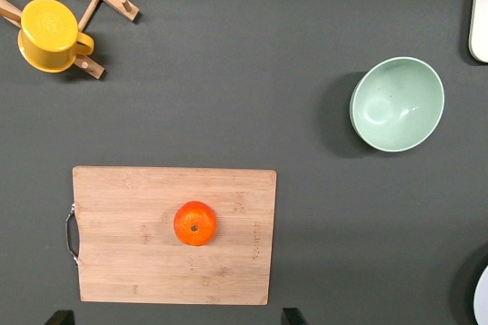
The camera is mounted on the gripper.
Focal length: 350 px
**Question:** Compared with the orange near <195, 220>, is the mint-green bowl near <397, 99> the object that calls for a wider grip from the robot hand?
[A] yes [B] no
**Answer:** [A] yes

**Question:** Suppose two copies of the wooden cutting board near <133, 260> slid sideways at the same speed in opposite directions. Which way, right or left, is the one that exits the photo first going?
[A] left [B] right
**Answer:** [A] left

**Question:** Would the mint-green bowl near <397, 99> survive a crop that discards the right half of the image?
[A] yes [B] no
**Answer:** [B] no

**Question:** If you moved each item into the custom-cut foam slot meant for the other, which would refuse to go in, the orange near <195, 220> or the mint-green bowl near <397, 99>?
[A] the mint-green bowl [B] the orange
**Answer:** [A] the mint-green bowl

